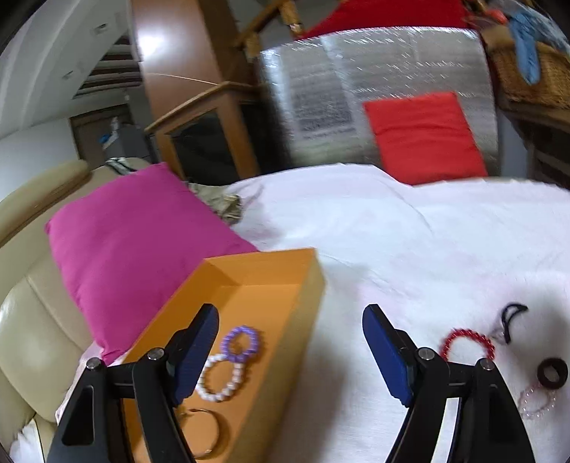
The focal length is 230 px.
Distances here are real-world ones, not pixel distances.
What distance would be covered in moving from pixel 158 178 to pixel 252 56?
2.647 feet

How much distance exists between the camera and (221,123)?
80.2 cm

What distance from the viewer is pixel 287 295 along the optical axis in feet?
1.079

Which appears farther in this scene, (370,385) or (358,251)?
(358,251)

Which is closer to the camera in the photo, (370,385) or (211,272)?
(370,385)

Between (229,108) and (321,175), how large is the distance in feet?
1.488

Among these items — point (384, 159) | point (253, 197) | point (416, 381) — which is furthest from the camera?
point (384, 159)

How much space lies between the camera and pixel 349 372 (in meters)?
0.196

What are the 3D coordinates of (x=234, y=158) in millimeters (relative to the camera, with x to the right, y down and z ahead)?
(-196, -288, 869)

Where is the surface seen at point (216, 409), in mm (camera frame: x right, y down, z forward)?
(-75, 188, 188)

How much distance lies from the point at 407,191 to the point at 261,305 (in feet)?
1.433

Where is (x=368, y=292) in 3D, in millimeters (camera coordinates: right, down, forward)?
(110, 79, 283)

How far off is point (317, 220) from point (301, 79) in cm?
68.3

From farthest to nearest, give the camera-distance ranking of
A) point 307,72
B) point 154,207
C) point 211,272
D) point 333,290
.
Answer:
point 307,72
point 154,207
point 211,272
point 333,290

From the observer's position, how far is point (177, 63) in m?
0.698

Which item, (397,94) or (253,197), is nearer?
(253,197)

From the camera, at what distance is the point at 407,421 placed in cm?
4.1

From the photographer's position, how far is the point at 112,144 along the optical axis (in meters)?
3.066

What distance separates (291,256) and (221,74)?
782mm

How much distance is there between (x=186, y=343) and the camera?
0.076 meters

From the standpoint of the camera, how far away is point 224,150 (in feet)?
2.843

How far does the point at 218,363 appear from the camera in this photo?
24.4 cm

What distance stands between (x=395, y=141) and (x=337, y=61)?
16.28 inches
